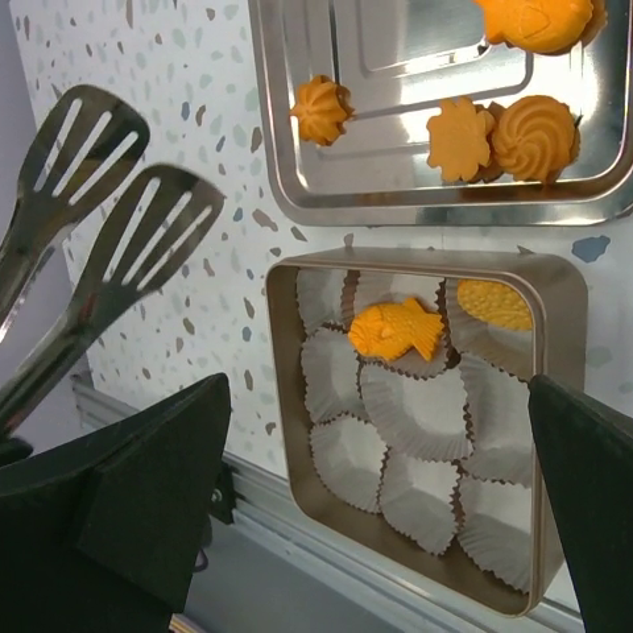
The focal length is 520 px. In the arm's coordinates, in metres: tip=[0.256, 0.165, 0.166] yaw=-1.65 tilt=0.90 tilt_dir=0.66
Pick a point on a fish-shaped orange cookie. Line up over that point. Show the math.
Fish-shaped orange cookie: pixel (398, 331)
Where the gripper would land: (532, 319)
Gap right in the image ≈ -0.096 m
Gap up in the image ≈ -0.029 m
Image right, in the arm's axes = (cos(yaw), sin(yaw)) = (cos(-1.65), sin(-1.65)) = (-0.079, -0.997)
Image up, in the arm's axes = (-sin(yaw), cos(yaw)) = (0.997, -0.079)
Move = gap right × image right + gap up × image up = -0.096 × (-0.079, -0.997) + (-0.029) × (0.997, -0.079) = (-0.021, 0.098) m
New position = tip + move = (0.256, 0.165) + (-0.021, 0.098) = (0.235, 0.263) m
Length of the move = √((-0.021)² + 0.098²) = 0.100 m
Lined up before moving (within 0.02 m)? 0.100 ≥ 0.02, so no
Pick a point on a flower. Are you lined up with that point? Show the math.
Flower: pixel (462, 139)
Where the gripper would land: (532, 319)
Gap right in the image ≈ -0.058 m
Gap up in the image ≈ 0.080 m
Image right, in the arm's axes = (cos(yaw), sin(yaw)) = (cos(-1.65), sin(-1.65)) = (-0.079, -0.997)
Image up, in the arm's axes = (-sin(yaw), cos(yaw)) = (0.997, -0.079)
Move = gap right × image right + gap up × image up = -0.058 × (-0.079, -0.997) + 0.080 × (0.997, -0.079) = (0.084, 0.052) m
New position = tip + move = (0.256, 0.165) + (0.084, 0.052) = (0.340, 0.217) m
Length of the move = √(0.084² + 0.052²) = 0.099 m
Lined up (within 0.02 m)? 0.099 ≥ 0.02, so no
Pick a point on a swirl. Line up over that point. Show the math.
Swirl: pixel (538, 136)
Where the gripper would land: (532, 319)
Gap right in the image ≈ -0.019 m
Gap up in the image ≈ 0.079 m
Image right, in the arm's axes = (cos(yaw), sin(yaw)) = (cos(-1.65), sin(-1.65)) = (-0.079, -0.997)
Image up, in the arm's axes = (-sin(yaw), cos(yaw)) = (0.997, -0.079)
Move = gap right × image right + gap up × image up = -0.019 × (-0.079, -0.997) + 0.079 × (0.997, -0.079) = (0.080, 0.013) m
New position = tip + move = (0.256, 0.165) + (0.080, 0.013) = (0.336, 0.178) m
Length of the move = √(0.080² + 0.013²) = 0.081 m
Lined up before moving (within 0.02 m)? 0.081 ≥ 0.02, so no
